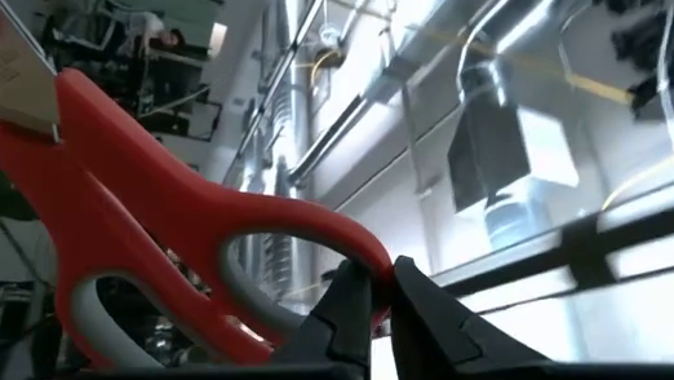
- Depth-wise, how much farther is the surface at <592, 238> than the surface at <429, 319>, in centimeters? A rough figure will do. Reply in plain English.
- The additional distance from the camera to the surface at <592, 238>, beyond the surface at <429, 319>, is 112 centimetres.
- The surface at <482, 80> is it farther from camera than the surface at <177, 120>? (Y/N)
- N
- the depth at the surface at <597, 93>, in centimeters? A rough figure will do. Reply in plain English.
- The estimated depth of the surface at <597, 93> from the camera is 211 centimetres.
